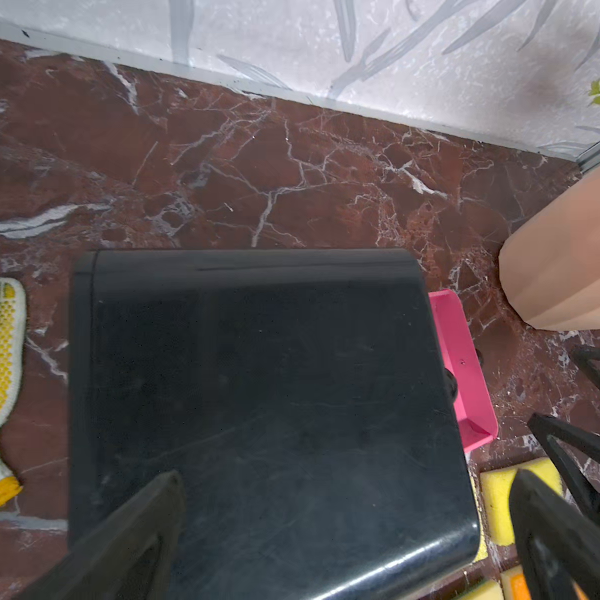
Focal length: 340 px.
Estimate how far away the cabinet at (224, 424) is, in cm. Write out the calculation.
Real size ~ 18.9 cm
Edge pixels: (69, 424), (457, 424)
Apparent size = 457 - 69 = 388 px
Distance from the camera = focal length * real size / apparent size = 340 * 18.9 / 388 = 16.6 cm
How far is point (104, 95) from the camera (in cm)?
35.7
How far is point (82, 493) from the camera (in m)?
0.126
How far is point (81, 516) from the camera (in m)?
0.125
